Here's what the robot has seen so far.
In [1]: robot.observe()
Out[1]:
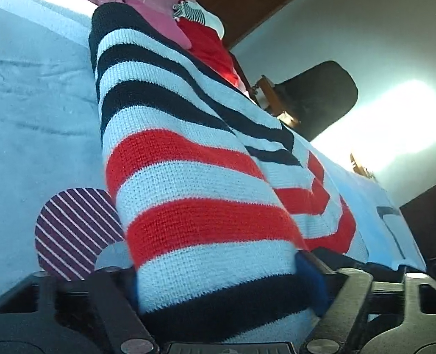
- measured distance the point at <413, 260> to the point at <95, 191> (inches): 35.7
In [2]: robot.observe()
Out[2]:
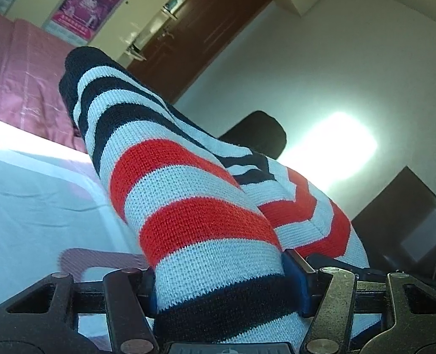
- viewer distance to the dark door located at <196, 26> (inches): 130.0
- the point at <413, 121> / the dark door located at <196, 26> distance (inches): 96.8
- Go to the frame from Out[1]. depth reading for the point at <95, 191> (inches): 5.9
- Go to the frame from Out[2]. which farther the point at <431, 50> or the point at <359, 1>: point at <359, 1>
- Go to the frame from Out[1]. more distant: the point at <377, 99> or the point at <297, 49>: point at <297, 49>
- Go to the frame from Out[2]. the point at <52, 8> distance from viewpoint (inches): 76.5
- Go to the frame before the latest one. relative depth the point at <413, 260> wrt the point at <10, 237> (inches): 26.3
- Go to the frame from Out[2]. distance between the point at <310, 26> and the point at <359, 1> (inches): 25.6
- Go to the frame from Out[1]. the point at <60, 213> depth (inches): 5.0
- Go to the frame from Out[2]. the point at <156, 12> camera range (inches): 96.6
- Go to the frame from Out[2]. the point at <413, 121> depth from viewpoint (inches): 91.5
